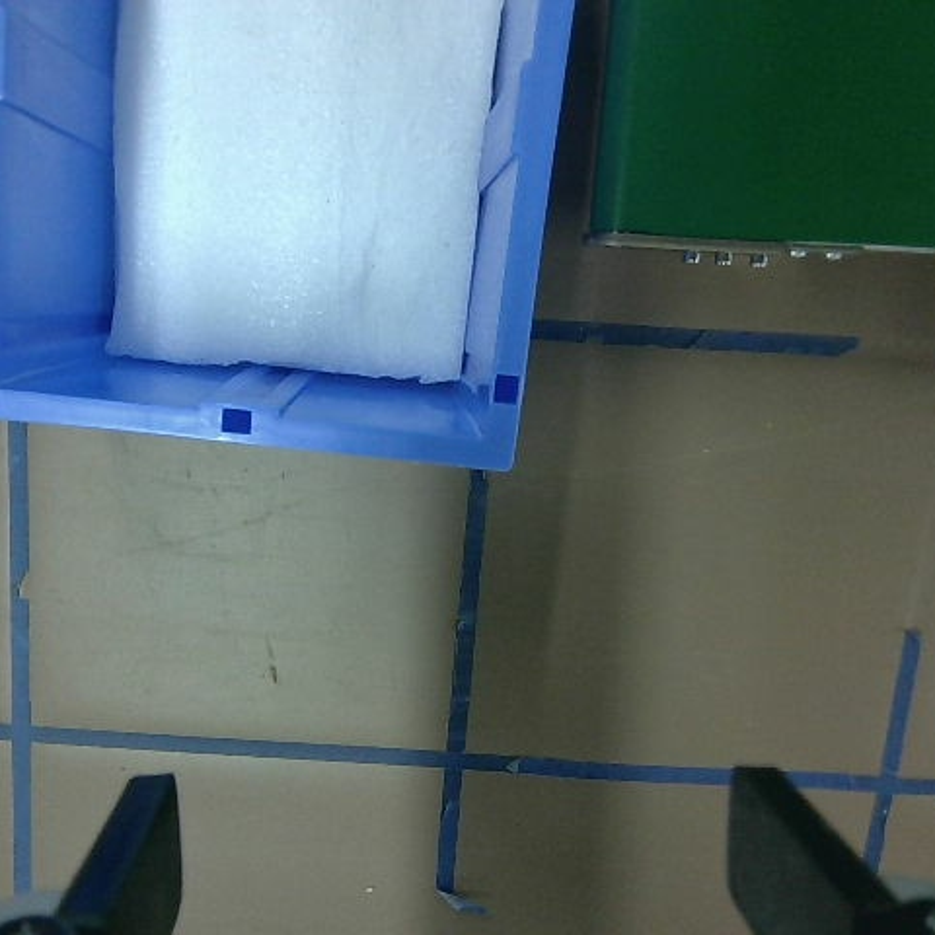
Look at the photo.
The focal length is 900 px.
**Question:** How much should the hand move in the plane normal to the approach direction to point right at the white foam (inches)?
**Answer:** 1.9in to the left, 7.0in up.

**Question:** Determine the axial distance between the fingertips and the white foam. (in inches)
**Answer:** Roughly 10.4in.

